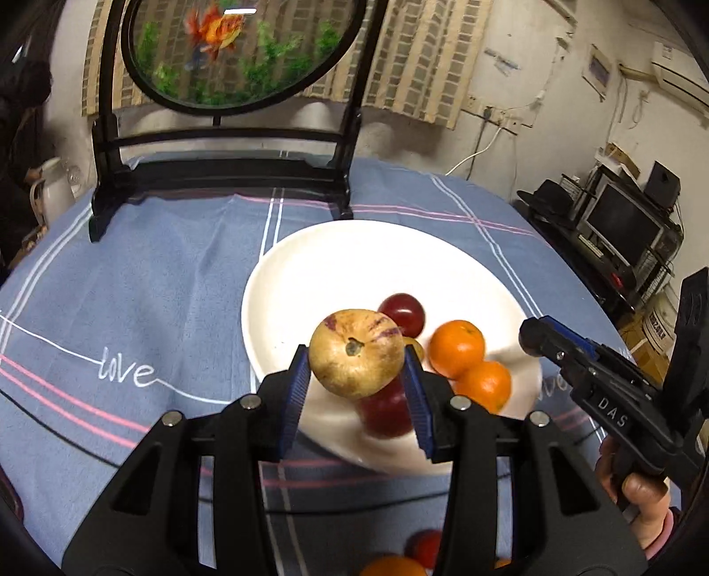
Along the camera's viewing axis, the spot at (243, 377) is 17 cm out.
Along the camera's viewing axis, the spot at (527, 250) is 39 cm out.
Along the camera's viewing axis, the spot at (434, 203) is 43 cm out.
